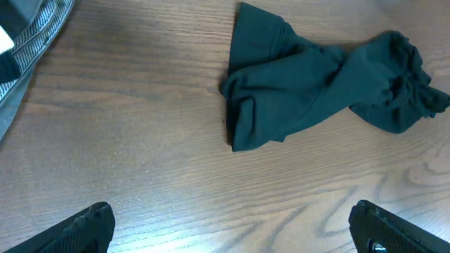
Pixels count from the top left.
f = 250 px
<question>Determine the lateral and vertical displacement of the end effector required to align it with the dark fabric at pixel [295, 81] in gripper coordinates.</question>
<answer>Right 9.8 cm / down 3.9 cm.</answer>
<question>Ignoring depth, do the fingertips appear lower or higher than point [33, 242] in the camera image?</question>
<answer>Higher.</answer>
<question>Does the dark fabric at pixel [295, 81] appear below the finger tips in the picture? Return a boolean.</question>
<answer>False.</answer>
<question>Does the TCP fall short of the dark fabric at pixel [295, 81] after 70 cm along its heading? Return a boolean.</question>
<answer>False</answer>
